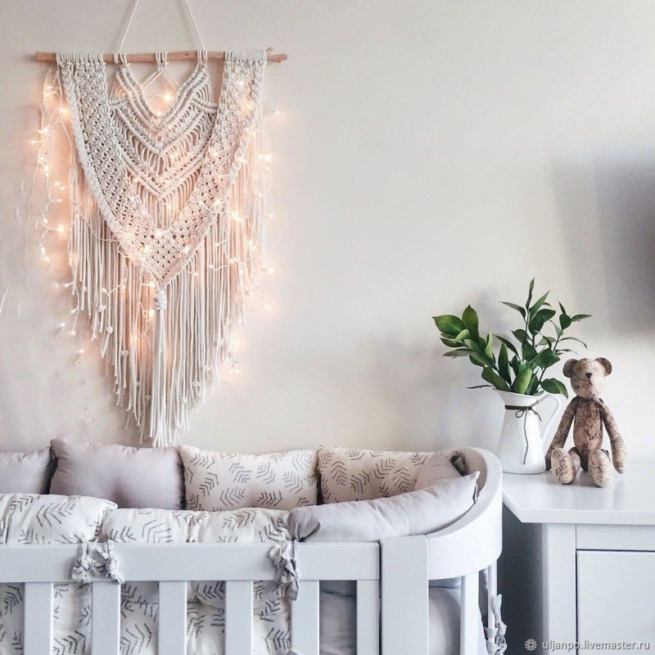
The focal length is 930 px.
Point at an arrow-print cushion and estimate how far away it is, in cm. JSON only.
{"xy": [372, 472], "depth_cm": 217.5}
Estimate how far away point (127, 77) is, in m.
2.297
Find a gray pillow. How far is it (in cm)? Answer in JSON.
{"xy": [386, 513], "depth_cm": 182.3}
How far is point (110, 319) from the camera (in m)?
2.308
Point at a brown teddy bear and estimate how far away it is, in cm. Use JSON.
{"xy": [587, 427], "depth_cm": 215.5}
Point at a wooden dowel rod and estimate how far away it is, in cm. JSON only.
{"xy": [169, 55], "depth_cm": 229.6}
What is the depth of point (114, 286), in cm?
230.3
